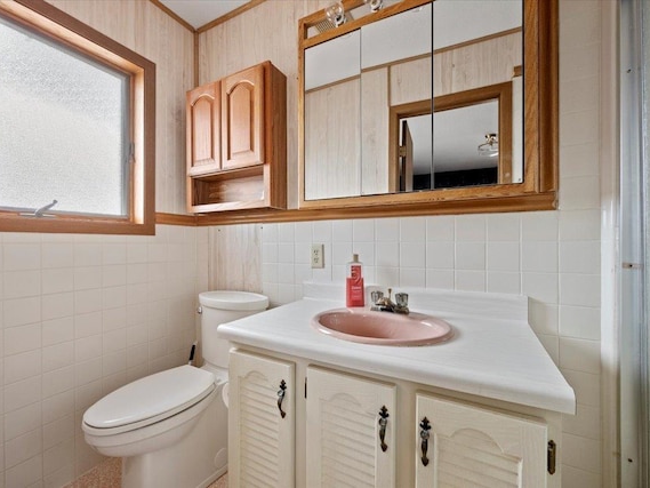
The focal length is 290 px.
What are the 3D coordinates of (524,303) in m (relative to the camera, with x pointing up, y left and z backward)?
(-0.21, -0.70, -1.01)

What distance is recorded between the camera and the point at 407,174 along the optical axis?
3.81 feet

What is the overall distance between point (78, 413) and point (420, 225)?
176 centimetres

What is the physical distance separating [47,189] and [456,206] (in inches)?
70.4

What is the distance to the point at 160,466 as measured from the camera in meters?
1.14

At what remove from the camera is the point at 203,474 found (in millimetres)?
1305

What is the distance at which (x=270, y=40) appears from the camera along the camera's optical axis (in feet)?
5.35

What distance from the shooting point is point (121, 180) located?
161 cm

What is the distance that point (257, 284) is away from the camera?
1.67 meters

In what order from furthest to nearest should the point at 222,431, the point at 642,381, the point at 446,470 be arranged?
the point at 222,431, the point at 642,381, the point at 446,470

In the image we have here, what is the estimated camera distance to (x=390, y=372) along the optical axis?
71 centimetres

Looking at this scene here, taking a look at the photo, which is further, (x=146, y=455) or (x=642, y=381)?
(x=146, y=455)

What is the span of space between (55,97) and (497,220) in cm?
201

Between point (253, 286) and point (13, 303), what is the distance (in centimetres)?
97

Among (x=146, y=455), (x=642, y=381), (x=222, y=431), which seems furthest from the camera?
(x=222, y=431)

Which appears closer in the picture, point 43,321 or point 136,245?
point 43,321

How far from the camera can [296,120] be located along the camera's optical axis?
156 centimetres

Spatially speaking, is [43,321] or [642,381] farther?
[43,321]

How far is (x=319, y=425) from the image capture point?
815 mm

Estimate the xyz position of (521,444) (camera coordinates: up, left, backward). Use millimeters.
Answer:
(-402, -396, -582)

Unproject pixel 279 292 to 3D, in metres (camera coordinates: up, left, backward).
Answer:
(-0.26, 0.25, -1.59)

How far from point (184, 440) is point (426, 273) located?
1.23 m

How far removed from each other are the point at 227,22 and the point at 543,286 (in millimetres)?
2168
